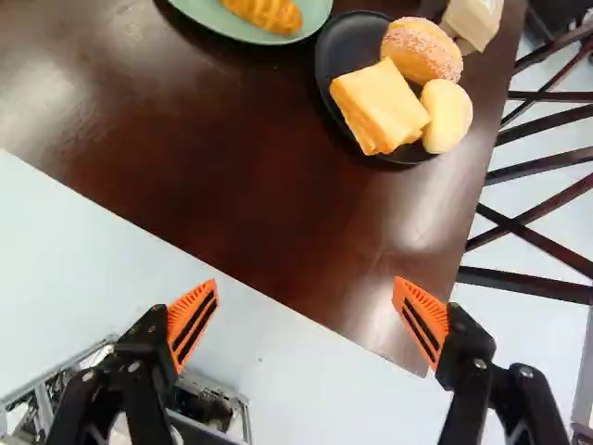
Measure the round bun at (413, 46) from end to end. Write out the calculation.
Real size ≈ 12.8 cm
Edges: (386, 33), (461, 71)
Size in the image = √((461 − 386)² + (71 − 33)²) = 84 px
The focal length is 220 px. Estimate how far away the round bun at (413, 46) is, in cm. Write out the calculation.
Depth = focal length × real size ÷ size in the image = 220 × 12.8 ÷ 84 = 33.5 cm
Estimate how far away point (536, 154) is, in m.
1.702
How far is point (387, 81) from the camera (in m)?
0.294
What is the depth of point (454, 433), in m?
0.078
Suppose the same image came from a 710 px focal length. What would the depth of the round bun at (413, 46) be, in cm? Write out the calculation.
Depth = focal length × real size ÷ size in the image = 710 × 12.8 ÷ 84 = 108.2 cm
